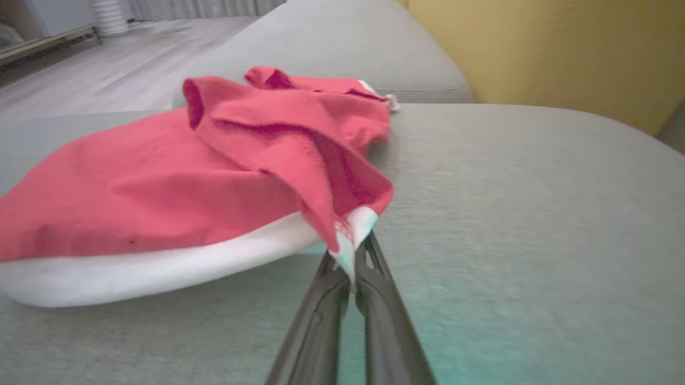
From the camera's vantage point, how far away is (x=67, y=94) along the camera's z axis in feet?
4.733

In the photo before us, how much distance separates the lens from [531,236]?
6.05 inches

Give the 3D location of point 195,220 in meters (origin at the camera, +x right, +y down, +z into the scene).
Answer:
(-0.061, 0.012, 0.116)

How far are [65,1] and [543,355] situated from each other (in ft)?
10.064

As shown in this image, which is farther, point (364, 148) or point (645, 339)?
point (364, 148)

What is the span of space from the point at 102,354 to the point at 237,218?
0.081 meters

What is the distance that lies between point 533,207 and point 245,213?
0.566 feet

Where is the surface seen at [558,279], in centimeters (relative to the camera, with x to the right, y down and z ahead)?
(10.9, 4.4, 13.2)

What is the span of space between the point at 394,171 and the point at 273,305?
12.5cm

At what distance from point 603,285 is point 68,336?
254mm

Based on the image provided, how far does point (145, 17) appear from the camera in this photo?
303.2 cm

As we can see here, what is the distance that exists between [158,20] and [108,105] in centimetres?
243.2

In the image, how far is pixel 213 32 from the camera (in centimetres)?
243.9

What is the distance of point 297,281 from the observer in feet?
0.436

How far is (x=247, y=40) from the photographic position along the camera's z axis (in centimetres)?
60.6

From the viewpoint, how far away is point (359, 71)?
0.476 meters

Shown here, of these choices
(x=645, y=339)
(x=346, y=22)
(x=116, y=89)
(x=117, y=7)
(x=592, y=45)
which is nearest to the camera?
(x=645, y=339)

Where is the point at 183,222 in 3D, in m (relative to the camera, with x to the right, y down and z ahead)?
(-0.066, 0.013, 0.116)

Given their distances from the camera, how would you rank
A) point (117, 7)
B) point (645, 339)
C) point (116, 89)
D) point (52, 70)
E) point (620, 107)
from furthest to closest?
point (117, 7)
point (52, 70)
point (116, 89)
point (620, 107)
point (645, 339)

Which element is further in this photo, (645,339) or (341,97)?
(341,97)

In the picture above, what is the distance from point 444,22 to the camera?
0.754m

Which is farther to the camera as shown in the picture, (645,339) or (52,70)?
(52,70)

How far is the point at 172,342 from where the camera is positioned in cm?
11.3
